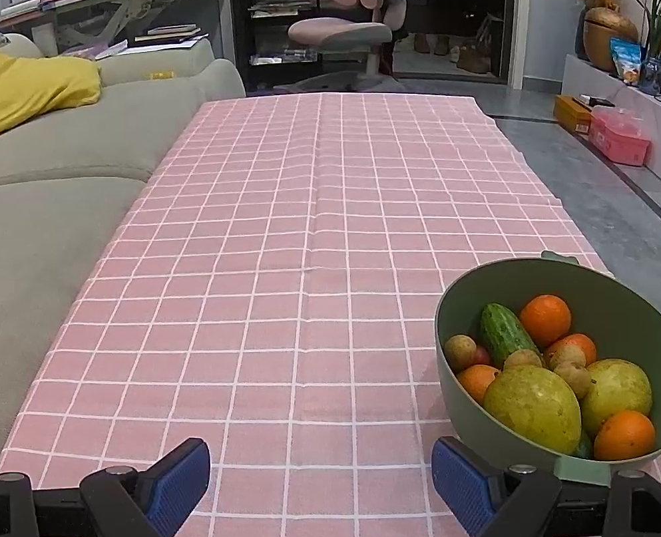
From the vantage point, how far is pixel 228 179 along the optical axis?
2.308 ft

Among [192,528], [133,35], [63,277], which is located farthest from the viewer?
[133,35]

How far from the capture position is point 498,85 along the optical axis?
286.4cm

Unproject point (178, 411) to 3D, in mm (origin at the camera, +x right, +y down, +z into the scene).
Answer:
(-117, 108, 357)

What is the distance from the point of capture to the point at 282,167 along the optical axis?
2.403ft

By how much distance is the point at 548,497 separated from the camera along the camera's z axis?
7.9cm

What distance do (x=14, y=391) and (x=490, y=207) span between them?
0.585 metres

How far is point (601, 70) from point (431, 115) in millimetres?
1826

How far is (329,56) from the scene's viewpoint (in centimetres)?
260.3

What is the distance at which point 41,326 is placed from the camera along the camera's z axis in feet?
1.495

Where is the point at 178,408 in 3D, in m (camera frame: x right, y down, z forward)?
(-0.118, 0.107, 0.359)

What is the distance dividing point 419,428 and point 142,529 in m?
0.296

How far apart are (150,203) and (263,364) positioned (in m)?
0.365

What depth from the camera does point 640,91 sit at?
184.5 cm

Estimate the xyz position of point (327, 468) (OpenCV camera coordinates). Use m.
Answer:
(-0.001, 0.135, 0.316)

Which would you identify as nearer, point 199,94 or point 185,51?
point 199,94

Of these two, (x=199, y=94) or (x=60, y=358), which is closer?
(x=60, y=358)

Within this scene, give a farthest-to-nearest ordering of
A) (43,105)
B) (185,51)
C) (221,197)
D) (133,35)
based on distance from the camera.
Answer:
1. (133,35)
2. (185,51)
3. (43,105)
4. (221,197)

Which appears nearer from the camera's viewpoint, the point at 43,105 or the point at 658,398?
the point at 658,398

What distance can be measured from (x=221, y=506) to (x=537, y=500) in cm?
26.4

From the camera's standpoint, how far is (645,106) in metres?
1.786

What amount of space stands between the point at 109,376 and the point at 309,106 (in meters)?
0.770

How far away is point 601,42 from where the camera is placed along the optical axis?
2.060m
